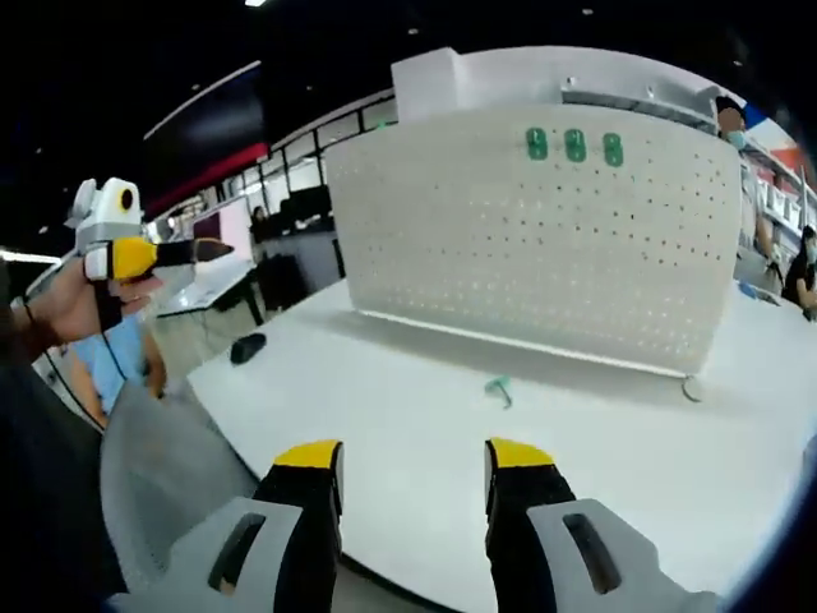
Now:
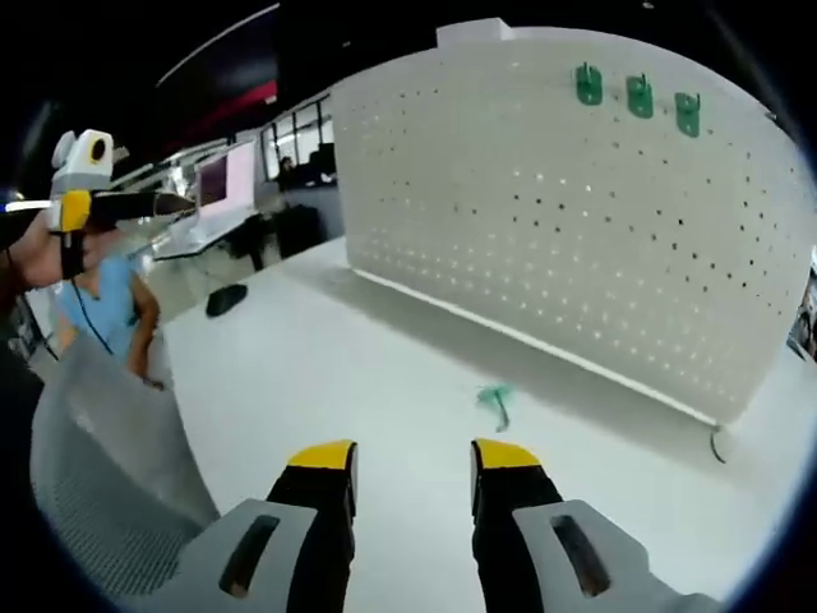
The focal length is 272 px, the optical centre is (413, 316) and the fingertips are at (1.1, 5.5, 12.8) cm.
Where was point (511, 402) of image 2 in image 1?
[512, 388]
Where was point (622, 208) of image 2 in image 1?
[574, 232]
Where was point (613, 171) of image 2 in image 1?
[562, 206]
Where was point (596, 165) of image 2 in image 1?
[548, 203]
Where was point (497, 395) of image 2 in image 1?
[498, 384]
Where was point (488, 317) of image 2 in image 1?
[481, 332]
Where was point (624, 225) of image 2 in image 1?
[576, 244]
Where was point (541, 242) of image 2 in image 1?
[515, 267]
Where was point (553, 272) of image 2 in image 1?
[527, 288]
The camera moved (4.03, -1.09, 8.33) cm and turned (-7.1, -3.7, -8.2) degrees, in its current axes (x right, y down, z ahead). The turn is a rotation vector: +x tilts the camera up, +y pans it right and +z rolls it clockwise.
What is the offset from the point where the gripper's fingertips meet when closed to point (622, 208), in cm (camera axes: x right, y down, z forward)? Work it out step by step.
Same point in image 1: (574, 232)
Lens distortion: too large to triangulate
Estimated depth ~ 18.5 cm
Right of the camera ~ 19.8 cm
Down from the camera ~ -10.2 cm
Offset = (right, down, depth) - fingertips = (19.8, -10.2, 18.5) - (1.1, 5.5, 12.8) = (18.7, -15.7, 5.7) cm
Between the fingers? no
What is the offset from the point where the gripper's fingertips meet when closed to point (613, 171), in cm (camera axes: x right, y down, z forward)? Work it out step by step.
Same point in image 1: (562, 206)
Lens distortion: too large to triangulate
Estimated depth ~ 17.4 cm
Right of the camera ~ 18.7 cm
Down from the camera ~ -13.5 cm
Offset = (right, down, depth) - fingertips = (18.7, -13.5, 17.4) - (1.1, 5.5, 12.8) = (17.6, -19.0, 4.6) cm
Between the fingers? no
